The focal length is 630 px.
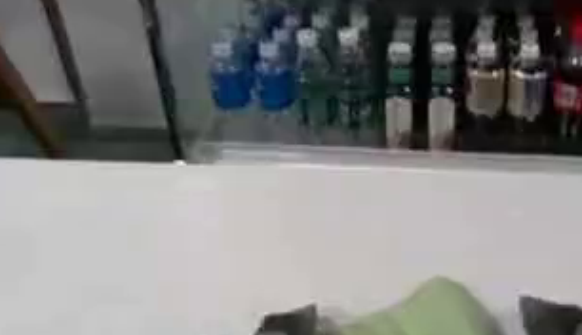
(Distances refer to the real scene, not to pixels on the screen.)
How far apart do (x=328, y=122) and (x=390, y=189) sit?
0.831 m

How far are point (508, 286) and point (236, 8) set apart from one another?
1.091 meters

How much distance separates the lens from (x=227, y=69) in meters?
1.118

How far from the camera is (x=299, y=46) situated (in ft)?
3.480

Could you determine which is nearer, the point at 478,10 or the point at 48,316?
the point at 48,316

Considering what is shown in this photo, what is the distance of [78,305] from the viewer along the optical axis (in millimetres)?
247

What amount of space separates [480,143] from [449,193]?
818 millimetres

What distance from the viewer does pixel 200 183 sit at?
31.0 cm

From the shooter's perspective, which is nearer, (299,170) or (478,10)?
(299,170)

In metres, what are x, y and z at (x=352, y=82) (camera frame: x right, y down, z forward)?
(0.108, -0.143, 1.070)

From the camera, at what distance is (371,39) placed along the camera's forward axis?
3.577ft

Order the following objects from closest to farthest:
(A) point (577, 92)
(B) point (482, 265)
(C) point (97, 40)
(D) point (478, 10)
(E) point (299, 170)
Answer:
(B) point (482, 265) → (E) point (299, 170) → (A) point (577, 92) → (D) point (478, 10) → (C) point (97, 40)

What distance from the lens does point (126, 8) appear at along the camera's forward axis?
5.854 ft

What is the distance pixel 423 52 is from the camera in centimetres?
107.6

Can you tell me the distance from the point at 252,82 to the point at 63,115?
1100 millimetres

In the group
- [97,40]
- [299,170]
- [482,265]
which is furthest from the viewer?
[97,40]

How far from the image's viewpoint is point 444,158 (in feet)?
3.484

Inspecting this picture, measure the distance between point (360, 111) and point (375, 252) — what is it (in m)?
0.858

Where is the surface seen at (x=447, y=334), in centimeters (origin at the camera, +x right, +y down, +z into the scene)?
(5.3, 5.6, 20.6)

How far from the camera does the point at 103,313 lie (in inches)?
9.51

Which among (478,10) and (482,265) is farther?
(478,10)

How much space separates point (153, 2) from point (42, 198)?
72.4 cm

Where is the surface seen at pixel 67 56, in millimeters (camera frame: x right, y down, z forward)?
(-604, -306, 1894)
